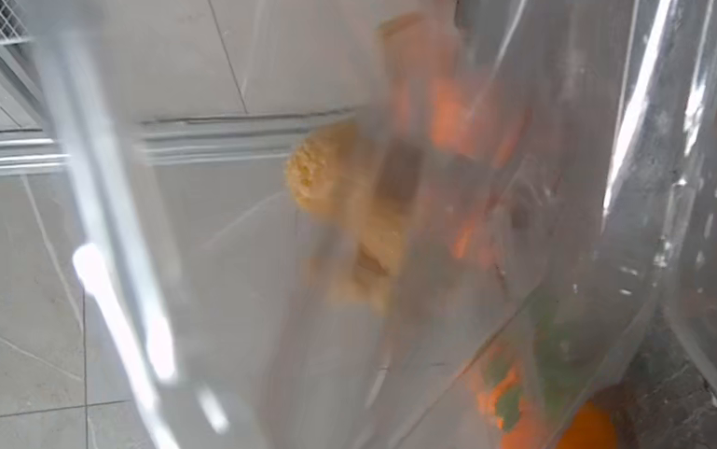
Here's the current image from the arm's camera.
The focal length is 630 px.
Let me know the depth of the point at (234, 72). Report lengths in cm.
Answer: 68.1 centimeters
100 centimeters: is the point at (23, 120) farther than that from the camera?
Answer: nope
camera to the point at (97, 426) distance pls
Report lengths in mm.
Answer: 735 millimeters
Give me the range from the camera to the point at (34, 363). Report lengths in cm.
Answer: 75.7 centimeters
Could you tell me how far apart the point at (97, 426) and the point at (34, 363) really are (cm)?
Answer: 9.7 centimeters
